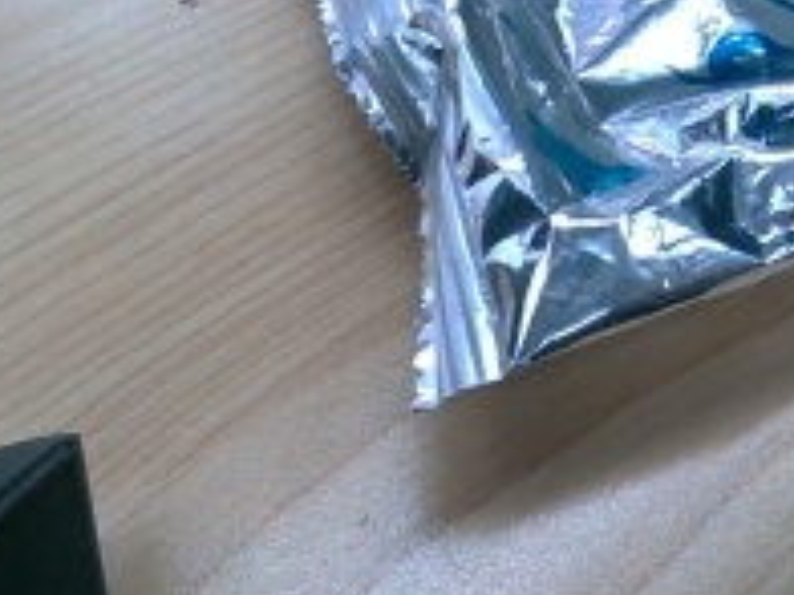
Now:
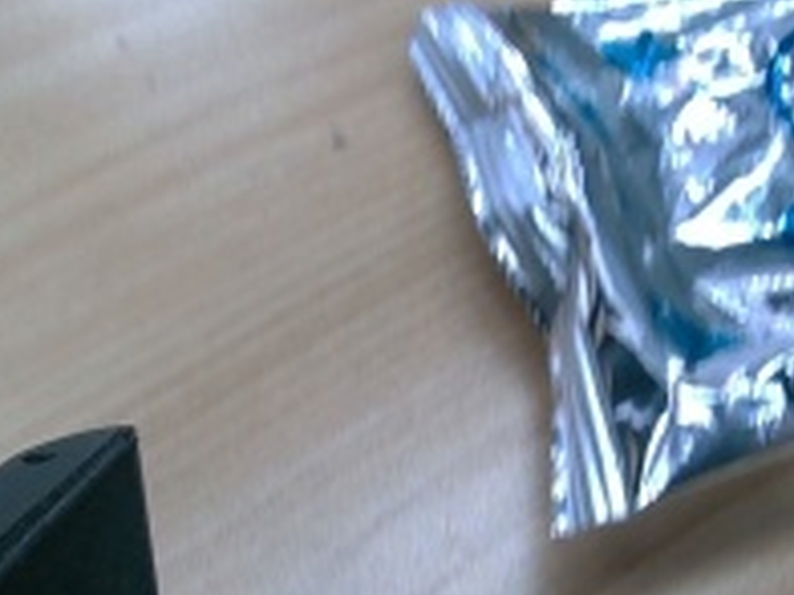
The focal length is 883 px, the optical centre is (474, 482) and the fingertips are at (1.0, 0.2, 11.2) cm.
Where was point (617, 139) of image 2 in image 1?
out of view
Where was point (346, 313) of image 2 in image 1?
[188, 189]
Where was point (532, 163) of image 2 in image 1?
out of view
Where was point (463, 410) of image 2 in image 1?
[329, 293]
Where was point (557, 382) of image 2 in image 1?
[425, 239]
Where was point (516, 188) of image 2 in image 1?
[379, 20]
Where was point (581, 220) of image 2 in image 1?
[449, 37]
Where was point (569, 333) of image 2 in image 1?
[438, 178]
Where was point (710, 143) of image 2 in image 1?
out of view
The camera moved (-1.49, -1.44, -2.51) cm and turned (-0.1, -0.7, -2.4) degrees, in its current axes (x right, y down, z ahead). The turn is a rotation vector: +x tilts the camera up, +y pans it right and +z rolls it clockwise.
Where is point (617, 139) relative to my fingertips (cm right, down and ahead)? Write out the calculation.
In image 1: out of view, so can't triangulate
Estimated depth ≈ 14.4 cm
Right of the camera = (x − centre x) × depth ÷ focal length = (617 − 474) × 14.4 ÷ 883 = 2.3 cm
Down from the camera = (y − centre y) × depth ÷ focal length = (139 − 482) × 14.4 ÷ 883 = -5.6 cm
From the fingertips = (right, down, depth) − fingertips = (2.3, -5.6, 14.4) − (1.0, 0.2, 11.2) = (1.3, -5.8, 3.2) cm
Would the fingertips close on that exact spot? no
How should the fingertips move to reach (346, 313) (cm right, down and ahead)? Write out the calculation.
In image 1: (188, 189)
Lens distortion: small
Without the rotation = (188, 189) rotated by (0.1, 0.7, 2.4) degrees = (212, 177)
Disparity in y = 177 − 313 = -136 px
Pixels from centre = 177 − 482 = -305 px
Depth = (focal length × move down − pixels from centre × move ahead) ÷ disparity = (883 × (-1.44) − (-305) × (-2.51)) ÷ (-136) = (-1271.52 − 765.55) ÷ (-136) = -2037.07 ÷ (-136) = 15.0 cm
Right of the camera = (x − centre x) × depth ÷ focal length = (346 − 474) × 15.0 ÷ 883 = -2.2 cm
Down from the camera = (y − centre y) × depth ÷ focal length = (313 − 482) × 15.0 ÷ 883 = -2.9 cm
From the fingertips = (right, down, depth) − fingertips = (-2.2, -2.9, 15.0) − (1.0, 0.2, 11.2) = (-3.2, -3.1, 3.8) cm
Would the fingertips close on that exact spot? no
